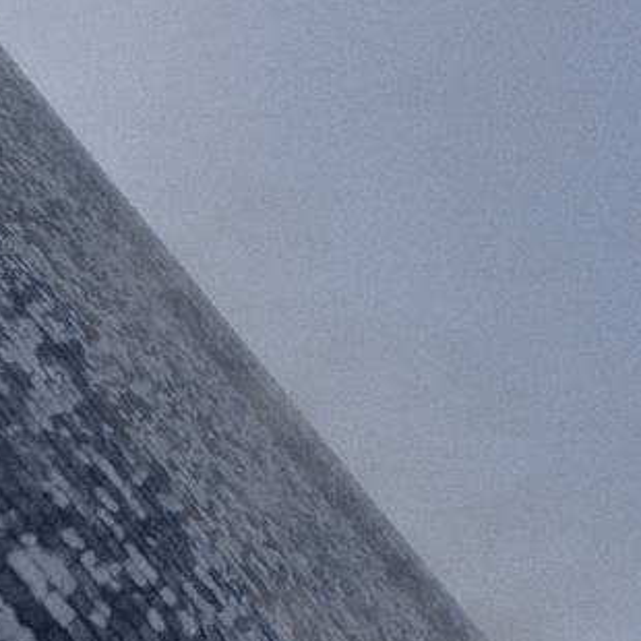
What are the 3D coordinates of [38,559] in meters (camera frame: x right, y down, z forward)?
(-2.57, 2.21, 6.14)

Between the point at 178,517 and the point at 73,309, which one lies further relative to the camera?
the point at 73,309

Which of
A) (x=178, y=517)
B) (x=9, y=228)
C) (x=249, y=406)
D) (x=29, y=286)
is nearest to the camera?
(x=178, y=517)

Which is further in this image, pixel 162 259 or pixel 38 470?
pixel 162 259

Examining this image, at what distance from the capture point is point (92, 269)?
36.2 feet

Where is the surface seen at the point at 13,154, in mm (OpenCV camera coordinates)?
(-5107, -2751, 11655)

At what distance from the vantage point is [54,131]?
1382 cm

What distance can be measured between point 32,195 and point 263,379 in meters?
5.22

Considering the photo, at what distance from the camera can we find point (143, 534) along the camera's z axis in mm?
7499

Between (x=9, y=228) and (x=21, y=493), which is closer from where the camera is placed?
(x=21, y=493)

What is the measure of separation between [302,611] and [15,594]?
4.38 metres

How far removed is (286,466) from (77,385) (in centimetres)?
453

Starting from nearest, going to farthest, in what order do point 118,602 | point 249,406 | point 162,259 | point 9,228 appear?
point 118,602 < point 9,228 < point 249,406 < point 162,259

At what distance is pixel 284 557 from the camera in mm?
9603

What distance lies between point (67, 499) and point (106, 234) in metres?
6.62

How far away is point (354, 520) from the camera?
12.6 metres

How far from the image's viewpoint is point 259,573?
879cm

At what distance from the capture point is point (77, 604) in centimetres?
611

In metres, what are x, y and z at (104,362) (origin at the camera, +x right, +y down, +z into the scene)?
(-2.96, 0.61, 9.37)

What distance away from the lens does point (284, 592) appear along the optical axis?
896cm

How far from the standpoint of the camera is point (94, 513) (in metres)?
7.10

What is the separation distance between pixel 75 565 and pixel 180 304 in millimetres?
7143

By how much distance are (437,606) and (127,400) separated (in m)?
7.49
